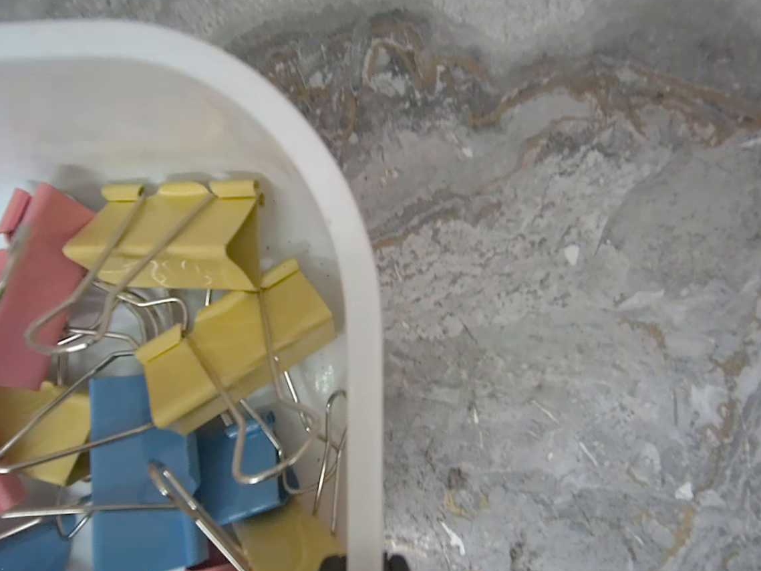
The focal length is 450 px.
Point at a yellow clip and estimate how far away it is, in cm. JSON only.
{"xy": [208, 257], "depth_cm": 12.1}
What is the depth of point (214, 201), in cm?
12.8
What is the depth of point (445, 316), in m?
0.15
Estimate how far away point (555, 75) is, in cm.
14.5
